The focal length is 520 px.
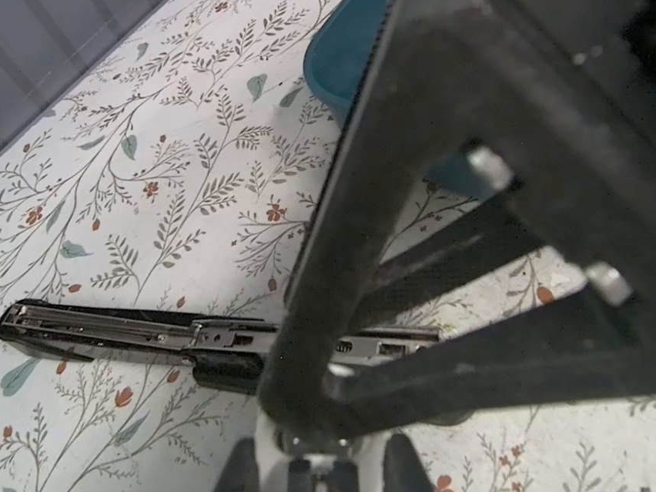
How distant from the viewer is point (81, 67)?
0.553 metres

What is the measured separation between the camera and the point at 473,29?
0.050m

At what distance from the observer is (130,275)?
35.9 cm

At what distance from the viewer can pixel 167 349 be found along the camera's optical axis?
292mm

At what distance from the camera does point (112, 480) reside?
28.9 cm

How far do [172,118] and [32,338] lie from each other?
197 mm

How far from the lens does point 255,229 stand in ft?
1.141

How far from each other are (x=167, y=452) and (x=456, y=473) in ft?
0.485

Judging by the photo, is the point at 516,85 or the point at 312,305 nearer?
the point at 516,85

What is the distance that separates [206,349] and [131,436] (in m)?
0.066

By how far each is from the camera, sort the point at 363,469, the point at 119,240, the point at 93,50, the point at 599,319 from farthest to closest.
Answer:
1. the point at 93,50
2. the point at 119,240
3. the point at 363,469
4. the point at 599,319

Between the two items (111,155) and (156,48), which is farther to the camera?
(156,48)

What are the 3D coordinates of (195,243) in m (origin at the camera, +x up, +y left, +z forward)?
(0.004, 0.091, 0.357)

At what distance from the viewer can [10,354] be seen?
35.4cm

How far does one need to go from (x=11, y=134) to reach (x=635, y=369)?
1.964ft

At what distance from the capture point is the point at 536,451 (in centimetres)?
24.0

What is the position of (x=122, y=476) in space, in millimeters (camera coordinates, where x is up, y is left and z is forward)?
(-111, 108, 289)

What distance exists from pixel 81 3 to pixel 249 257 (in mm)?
379

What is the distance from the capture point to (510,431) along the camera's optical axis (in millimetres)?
247

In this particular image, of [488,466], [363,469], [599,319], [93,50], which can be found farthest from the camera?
[93,50]

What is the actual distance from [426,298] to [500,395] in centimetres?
4.1

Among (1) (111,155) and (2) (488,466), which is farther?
(1) (111,155)

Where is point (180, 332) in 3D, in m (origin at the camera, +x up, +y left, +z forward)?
(-0.042, 0.081, 0.291)
